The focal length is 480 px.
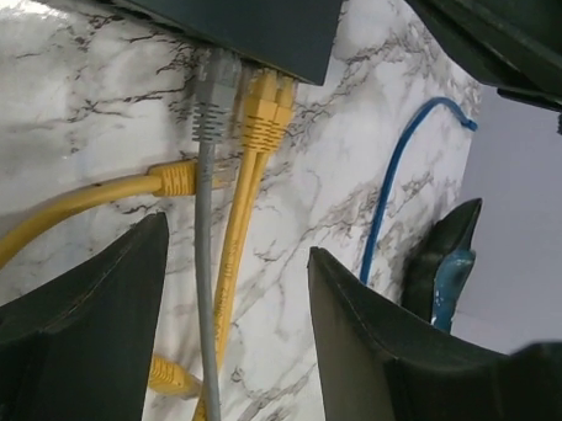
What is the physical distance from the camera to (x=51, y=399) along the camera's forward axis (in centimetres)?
6.7

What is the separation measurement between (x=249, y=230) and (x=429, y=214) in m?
0.35

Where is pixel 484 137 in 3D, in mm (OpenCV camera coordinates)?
(276, -100, 665)

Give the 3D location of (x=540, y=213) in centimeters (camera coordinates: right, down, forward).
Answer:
(34.2, 0.4, 65.0)

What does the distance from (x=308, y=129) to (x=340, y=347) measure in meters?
0.18

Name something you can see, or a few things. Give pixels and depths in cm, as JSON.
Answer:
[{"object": "grey plug", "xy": [215, 99], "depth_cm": 17.0}, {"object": "loose yellow plug", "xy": [175, 181], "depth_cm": 17.5}]

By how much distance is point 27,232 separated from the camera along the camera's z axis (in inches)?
5.36

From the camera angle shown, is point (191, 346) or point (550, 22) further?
point (191, 346)

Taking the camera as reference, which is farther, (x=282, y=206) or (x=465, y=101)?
(x=465, y=101)

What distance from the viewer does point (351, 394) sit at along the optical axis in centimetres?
9.0

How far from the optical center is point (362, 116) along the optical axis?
324 mm

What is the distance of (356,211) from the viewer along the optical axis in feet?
1.18

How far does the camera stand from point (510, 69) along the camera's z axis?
16.9 centimetres

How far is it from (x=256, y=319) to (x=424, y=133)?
26.5cm

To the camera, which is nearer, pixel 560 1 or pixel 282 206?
pixel 560 1

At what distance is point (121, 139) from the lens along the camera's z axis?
161 millimetres

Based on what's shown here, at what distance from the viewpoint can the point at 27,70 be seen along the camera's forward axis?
0.419ft

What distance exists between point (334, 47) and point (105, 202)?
0.552ft
